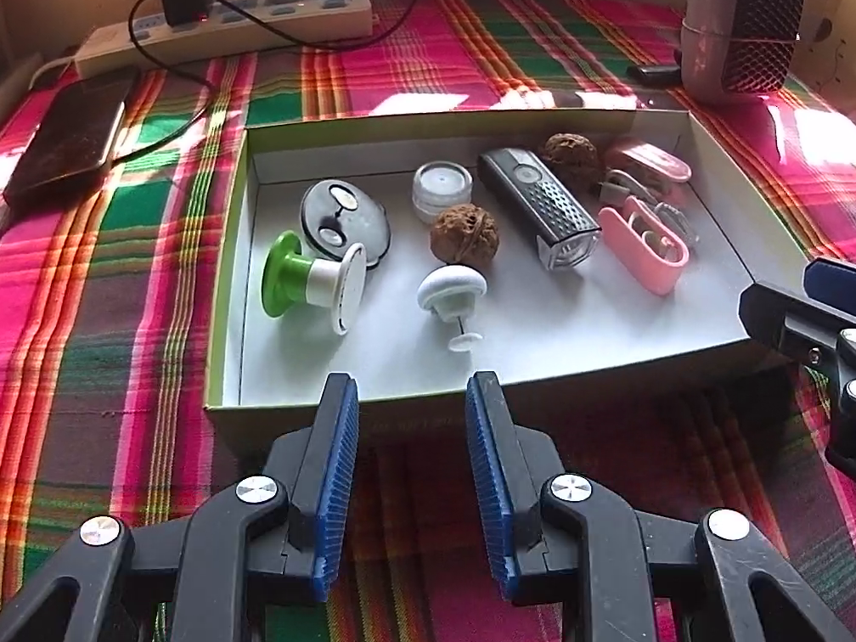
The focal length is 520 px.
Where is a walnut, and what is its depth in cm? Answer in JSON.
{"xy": [463, 235], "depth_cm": 20.5}
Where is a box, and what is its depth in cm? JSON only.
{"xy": [571, 339], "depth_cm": 19.7}
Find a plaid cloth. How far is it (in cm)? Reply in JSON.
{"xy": [10, 419], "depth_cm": 16.3}
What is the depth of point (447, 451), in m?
0.166
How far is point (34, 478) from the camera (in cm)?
14.8
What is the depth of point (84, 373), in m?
0.182
